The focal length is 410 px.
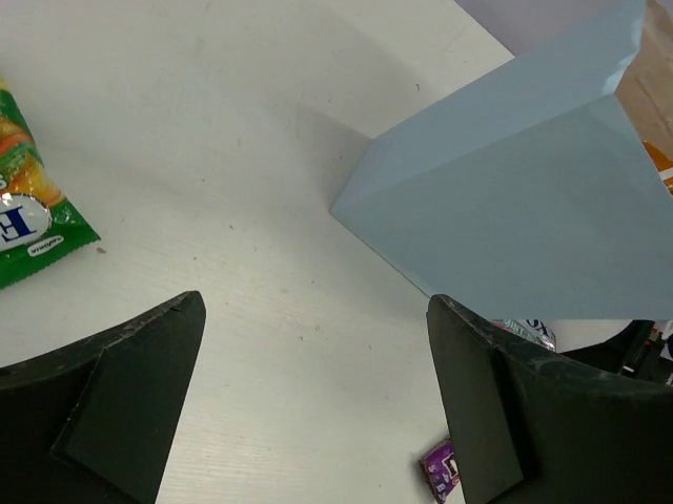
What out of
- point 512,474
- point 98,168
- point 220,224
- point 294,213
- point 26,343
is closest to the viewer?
point 512,474

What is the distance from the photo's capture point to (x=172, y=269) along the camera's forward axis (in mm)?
341

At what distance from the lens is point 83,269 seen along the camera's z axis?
308 mm

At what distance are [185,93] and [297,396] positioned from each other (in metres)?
0.29

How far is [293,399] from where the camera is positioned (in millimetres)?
382

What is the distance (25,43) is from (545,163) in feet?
1.23

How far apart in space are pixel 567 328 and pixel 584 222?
1.405 ft

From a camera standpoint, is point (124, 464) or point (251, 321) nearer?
point (124, 464)

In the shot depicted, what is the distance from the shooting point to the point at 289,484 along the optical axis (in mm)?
370

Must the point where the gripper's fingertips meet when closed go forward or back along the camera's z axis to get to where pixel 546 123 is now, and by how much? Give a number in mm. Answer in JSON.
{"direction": "forward", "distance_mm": 78}

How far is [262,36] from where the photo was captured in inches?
16.22

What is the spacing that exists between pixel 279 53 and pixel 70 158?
0.23 meters

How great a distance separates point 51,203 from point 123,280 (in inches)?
2.95

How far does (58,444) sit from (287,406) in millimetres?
324

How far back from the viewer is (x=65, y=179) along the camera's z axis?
0.31 m

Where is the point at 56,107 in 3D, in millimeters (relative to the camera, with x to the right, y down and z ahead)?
(-208, -113, 311)

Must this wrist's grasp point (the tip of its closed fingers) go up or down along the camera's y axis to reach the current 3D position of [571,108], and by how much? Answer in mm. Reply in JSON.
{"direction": "up", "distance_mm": 95}

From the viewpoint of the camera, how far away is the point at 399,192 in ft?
1.12

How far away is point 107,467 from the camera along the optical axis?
0.09 meters

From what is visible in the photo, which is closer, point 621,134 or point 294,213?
point 621,134

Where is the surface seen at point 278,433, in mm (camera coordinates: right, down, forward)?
(-45, 160, 371)

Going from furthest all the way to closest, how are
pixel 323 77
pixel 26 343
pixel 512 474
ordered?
pixel 323 77
pixel 26 343
pixel 512 474

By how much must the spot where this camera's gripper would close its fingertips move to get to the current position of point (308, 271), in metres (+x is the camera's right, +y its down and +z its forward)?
(-0.014, -0.002, 0.257)

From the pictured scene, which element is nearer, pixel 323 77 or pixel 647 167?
pixel 647 167

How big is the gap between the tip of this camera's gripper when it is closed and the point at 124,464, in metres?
0.08

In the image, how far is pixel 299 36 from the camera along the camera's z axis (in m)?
0.43

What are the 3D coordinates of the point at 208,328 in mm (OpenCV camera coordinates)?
(-102, 61, 350)
